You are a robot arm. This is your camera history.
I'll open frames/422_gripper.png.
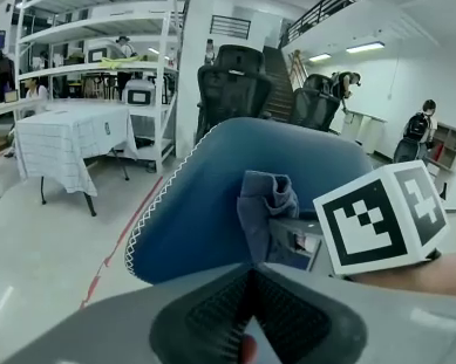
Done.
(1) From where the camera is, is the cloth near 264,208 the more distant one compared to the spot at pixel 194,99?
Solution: No
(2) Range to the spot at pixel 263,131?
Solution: 0.23 m
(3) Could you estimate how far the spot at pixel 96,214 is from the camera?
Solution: 1.09 m
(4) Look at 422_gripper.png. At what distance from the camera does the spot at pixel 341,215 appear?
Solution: 0.11 m
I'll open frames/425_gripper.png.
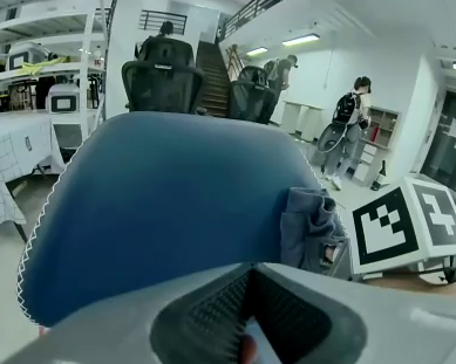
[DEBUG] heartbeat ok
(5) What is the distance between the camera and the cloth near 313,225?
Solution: 0.22 m
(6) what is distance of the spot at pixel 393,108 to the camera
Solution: 1.94 m
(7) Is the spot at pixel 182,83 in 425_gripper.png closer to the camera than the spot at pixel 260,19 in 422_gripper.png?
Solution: Yes
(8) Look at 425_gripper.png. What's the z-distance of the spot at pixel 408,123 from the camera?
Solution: 1.84 m
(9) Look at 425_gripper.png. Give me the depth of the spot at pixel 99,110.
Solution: 1.42 m
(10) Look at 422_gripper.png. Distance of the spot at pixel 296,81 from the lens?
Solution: 4.43 m
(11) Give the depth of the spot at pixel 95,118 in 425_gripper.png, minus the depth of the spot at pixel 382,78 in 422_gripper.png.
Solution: -1.13 m
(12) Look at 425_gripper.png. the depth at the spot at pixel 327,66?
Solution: 2.95 m
